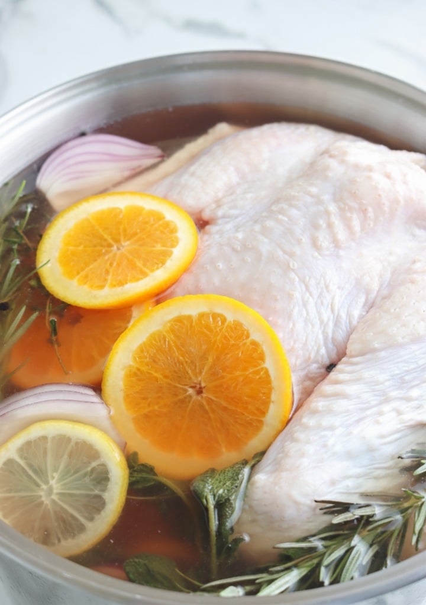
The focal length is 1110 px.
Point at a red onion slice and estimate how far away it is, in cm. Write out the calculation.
Pixel: (92, 166)
Edge pixels: (35, 186), (157, 147)
Apparent size = √((157 − 35)² + (186 − 147)²) = 128 px
Real size ≈ 6.4 cm
Depth = focal length × real size / apparent size = 1110 × 6.4 / 128 = 55.5 cm
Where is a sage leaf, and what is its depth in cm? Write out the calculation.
Pixel: (156, 572)
Edge pixels: (124, 562), (190, 585)
Apparent size = √((190 − 124)² + (585 − 562)²) = 70 px
Real size ≈ 2.6 cm
Depth = focal length × real size / apparent size = 1110 × 2.6 / 70 = 41.2 cm
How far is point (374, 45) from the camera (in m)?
0.722
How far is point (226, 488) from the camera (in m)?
0.420
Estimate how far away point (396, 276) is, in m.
0.471
